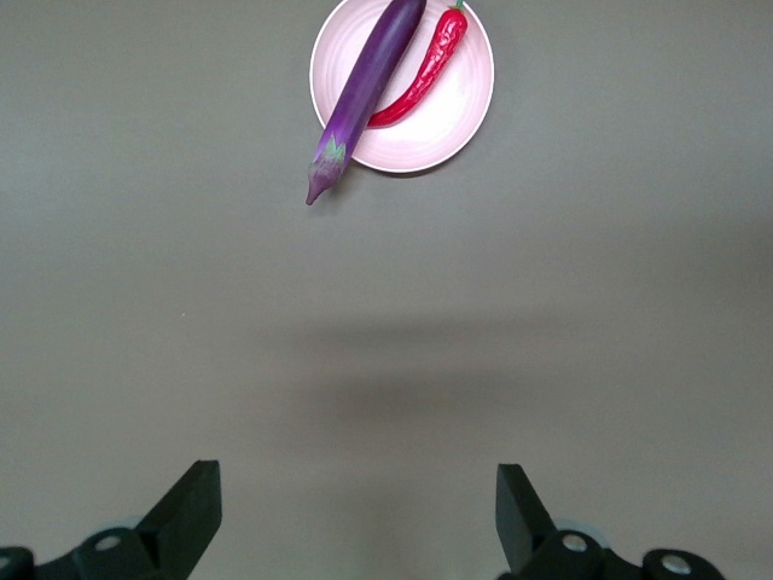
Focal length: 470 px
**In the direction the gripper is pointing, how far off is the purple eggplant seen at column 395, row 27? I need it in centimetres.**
33.1 cm.

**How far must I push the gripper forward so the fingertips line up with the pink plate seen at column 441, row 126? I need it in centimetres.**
37.5 cm.

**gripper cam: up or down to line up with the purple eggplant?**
Up.

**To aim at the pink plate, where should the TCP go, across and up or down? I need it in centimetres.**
Right: 6.6 cm / up: 21.8 cm.

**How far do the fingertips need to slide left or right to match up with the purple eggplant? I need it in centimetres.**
Right: 1.5 cm.

